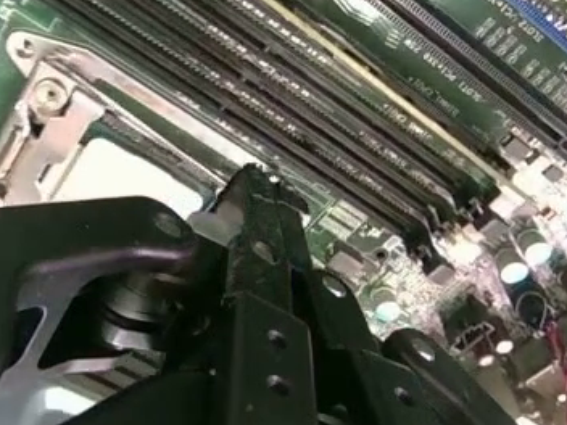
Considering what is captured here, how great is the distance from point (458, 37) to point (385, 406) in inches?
4.18

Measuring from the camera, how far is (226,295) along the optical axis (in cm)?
10.2

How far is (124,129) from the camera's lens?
7.10 inches

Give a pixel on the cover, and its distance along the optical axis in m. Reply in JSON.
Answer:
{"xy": [57, 137], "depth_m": 0.178}

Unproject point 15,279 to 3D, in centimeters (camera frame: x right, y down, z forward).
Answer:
(-3.4, 0.9, 7.8)

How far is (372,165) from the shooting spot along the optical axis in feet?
0.626

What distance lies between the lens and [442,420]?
0.350 feet

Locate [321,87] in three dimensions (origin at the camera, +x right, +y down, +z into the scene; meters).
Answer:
(0.010, -0.034, 0.177)

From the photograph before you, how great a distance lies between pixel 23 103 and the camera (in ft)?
0.572

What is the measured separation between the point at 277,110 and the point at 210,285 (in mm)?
79

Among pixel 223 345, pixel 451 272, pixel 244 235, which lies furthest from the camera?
pixel 451 272

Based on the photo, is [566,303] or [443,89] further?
[566,303]

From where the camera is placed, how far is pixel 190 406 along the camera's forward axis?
79 mm

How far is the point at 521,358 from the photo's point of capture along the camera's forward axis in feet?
0.762

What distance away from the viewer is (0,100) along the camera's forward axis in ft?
0.586

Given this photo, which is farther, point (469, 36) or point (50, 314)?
point (469, 36)

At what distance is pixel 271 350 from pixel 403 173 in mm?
116
